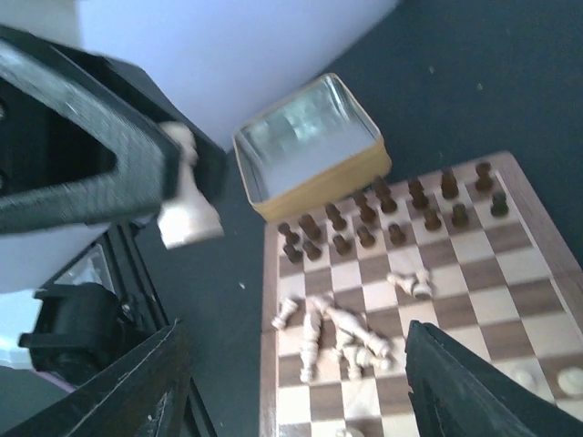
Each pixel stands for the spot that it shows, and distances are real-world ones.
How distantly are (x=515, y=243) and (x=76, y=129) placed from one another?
1.110 ft

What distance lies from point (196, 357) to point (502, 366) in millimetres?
319

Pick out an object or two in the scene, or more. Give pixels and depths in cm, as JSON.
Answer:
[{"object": "gold-tan metal tray", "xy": [314, 186], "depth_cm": 43.4}]

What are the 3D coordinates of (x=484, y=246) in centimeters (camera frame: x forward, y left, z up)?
(32.4, -17.9, -2.4)

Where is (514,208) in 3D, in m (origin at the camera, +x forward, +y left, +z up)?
(0.331, -0.212, 0.010)

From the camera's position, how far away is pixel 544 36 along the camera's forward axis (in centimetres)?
46.6

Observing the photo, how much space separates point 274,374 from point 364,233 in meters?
0.164

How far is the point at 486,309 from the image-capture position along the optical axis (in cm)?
29.4

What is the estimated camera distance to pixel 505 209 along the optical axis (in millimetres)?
324

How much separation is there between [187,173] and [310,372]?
0.278m

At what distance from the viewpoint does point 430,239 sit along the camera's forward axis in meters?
0.350

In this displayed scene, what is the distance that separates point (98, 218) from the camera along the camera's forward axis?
0.322 feet

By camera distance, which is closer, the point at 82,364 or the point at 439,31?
the point at 82,364

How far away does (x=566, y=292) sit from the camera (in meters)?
0.276

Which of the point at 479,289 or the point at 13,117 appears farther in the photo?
the point at 479,289

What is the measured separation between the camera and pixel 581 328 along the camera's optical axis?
0.260 metres

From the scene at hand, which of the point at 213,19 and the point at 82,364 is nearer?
the point at 82,364

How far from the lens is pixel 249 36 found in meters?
0.624
